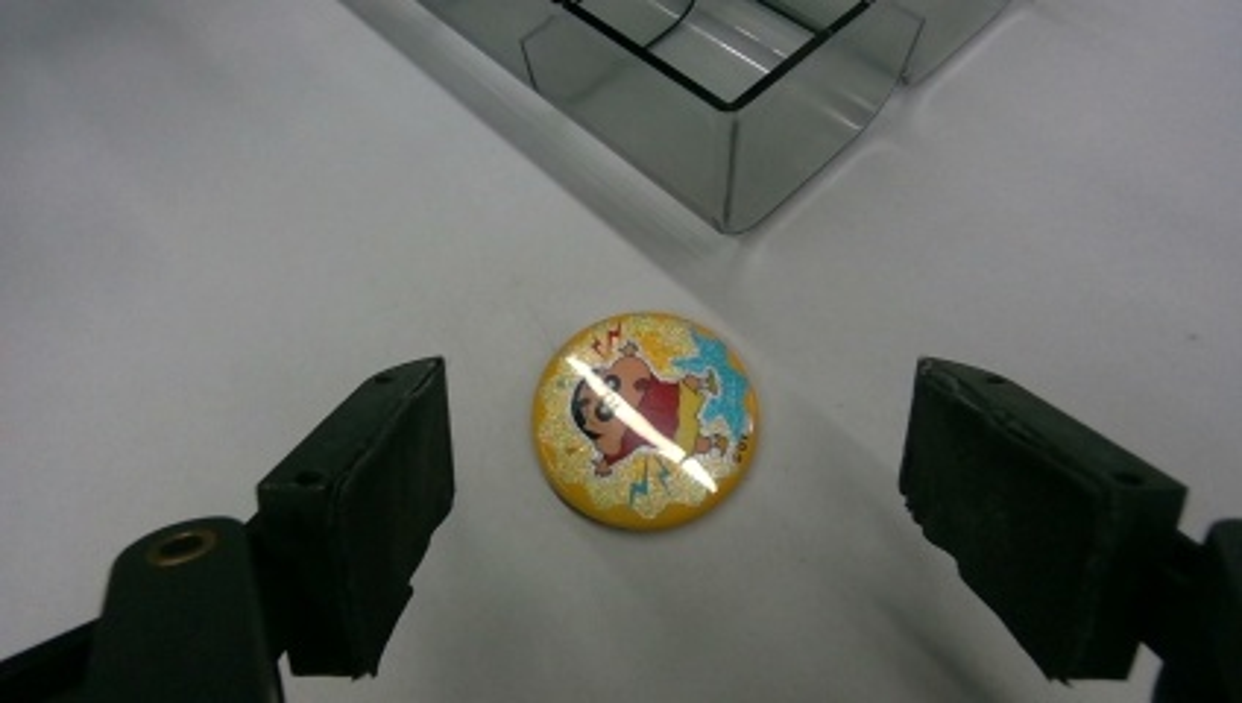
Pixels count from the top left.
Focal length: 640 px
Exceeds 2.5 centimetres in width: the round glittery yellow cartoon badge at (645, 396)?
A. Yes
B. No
A
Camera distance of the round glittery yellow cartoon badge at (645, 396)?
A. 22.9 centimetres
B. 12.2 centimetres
B
